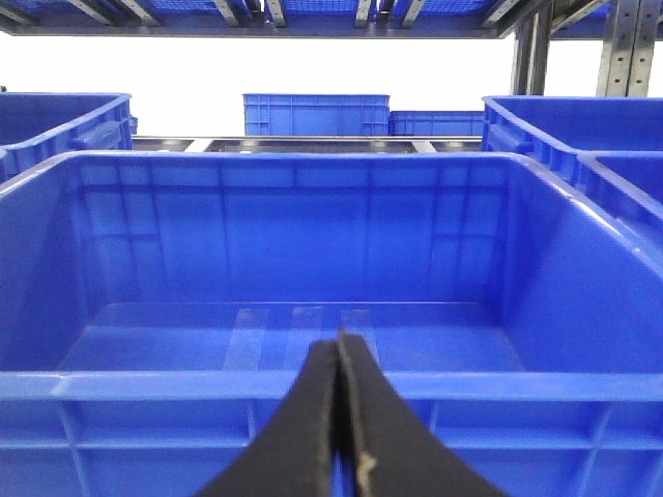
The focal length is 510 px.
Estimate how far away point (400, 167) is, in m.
0.475
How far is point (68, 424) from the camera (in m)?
0.192
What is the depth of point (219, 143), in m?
1.145
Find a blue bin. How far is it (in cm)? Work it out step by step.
Pixel: (270, 114)
Edges: (244, 114), (387, 114)
Apparent span = 387 − 244 = 143 px
Physical span ≈ 42.7 cm
Depth = focal length × physical span ÷ apparent span = 510 × 42.7 ÷ 143 = 152.3 cm
